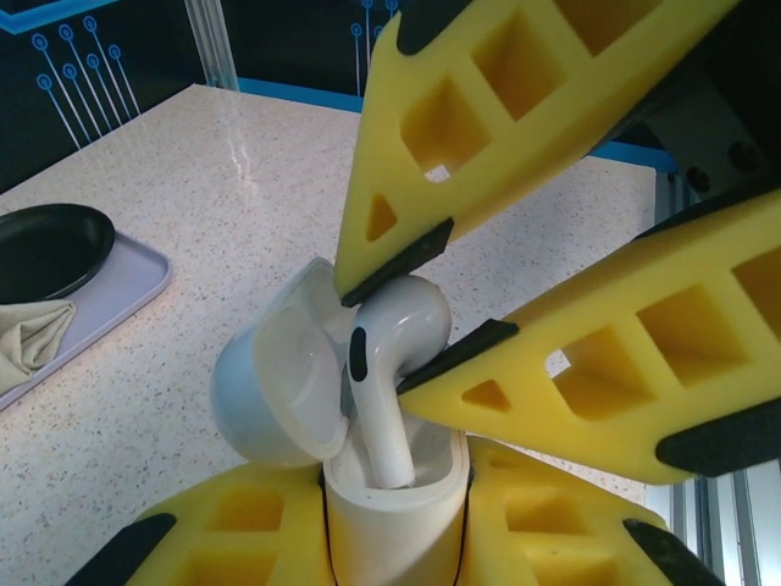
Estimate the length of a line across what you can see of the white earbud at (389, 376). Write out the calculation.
Physical size ≈ 2.8 cm
Opposite edges: (369, 460), (414, 276)
Size in pixels = √((414 - 369)² + (460 - 276)²) = 189 px
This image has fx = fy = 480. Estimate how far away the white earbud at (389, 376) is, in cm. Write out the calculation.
Distance from the camera = focal length × physical size / size in pixels = 480 × 2.8 / 189 = 7.1 cm
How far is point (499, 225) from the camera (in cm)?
49.6
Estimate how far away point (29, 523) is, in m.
0.290
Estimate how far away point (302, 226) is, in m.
0.498
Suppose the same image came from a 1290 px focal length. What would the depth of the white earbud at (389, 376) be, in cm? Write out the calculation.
Distance from the camera = focal length × physical size / size in pixels = 1290 × 2.8 / 189 = 19.1 cm
